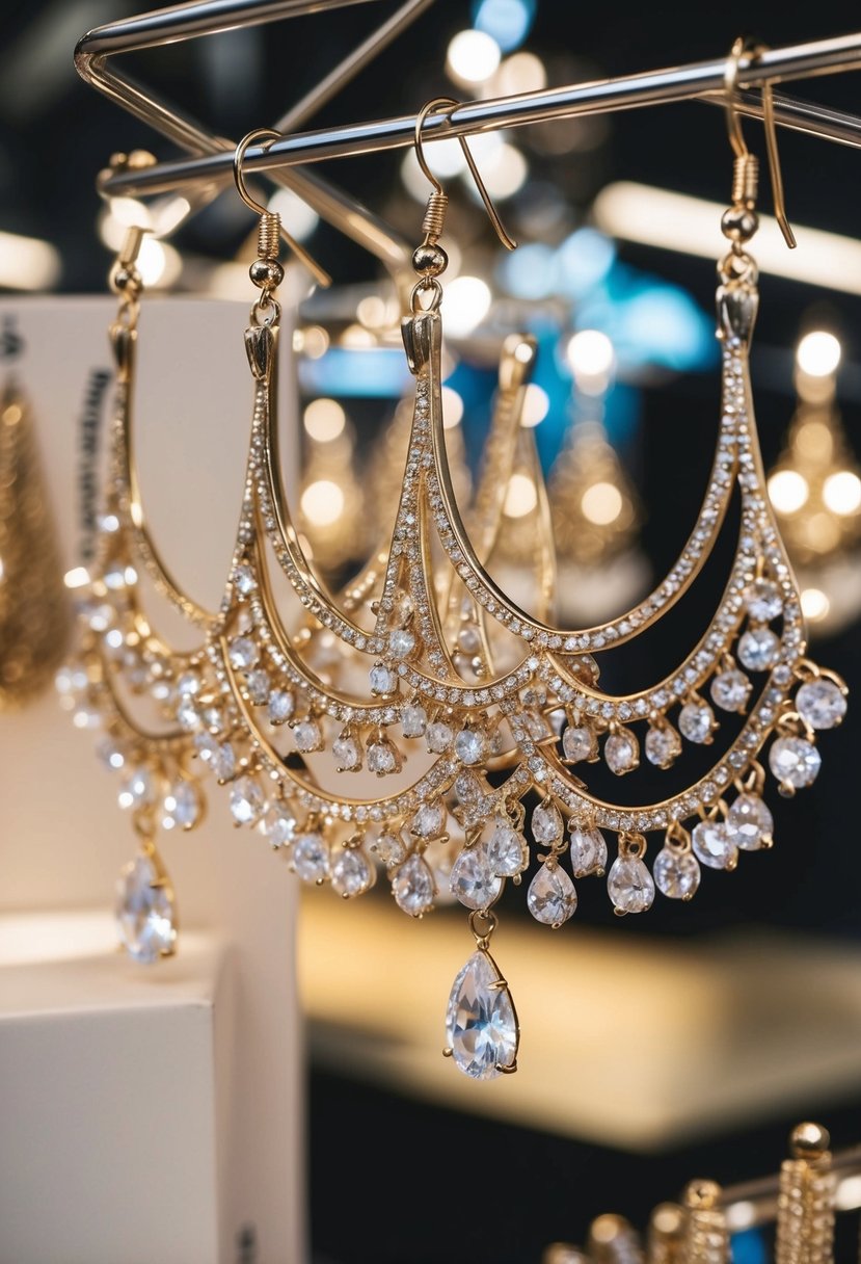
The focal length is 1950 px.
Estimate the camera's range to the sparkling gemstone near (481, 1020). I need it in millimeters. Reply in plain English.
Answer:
About 205 mm.
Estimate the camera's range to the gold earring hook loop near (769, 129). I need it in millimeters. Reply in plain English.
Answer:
About 189 mm.
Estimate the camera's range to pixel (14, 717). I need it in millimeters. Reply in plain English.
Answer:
About 276 mm.
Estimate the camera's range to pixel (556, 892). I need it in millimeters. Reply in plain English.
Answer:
About 202 mm.
